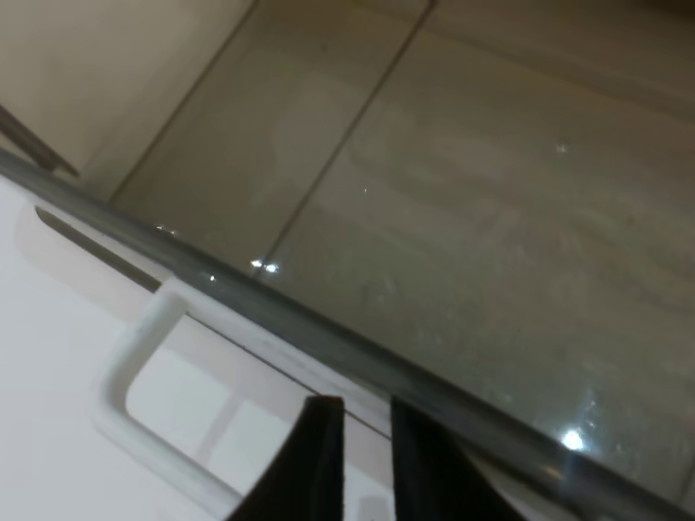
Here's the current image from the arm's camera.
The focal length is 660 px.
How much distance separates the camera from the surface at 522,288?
roughly 8.0 inches

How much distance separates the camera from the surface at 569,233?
roughly 8.1 inches

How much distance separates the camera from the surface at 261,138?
roughly 9.4 inches

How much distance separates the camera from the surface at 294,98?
roughly 9.5 inches

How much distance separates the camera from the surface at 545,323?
roughly 7.8 inches

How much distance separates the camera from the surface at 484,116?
roughly 8.9 inches

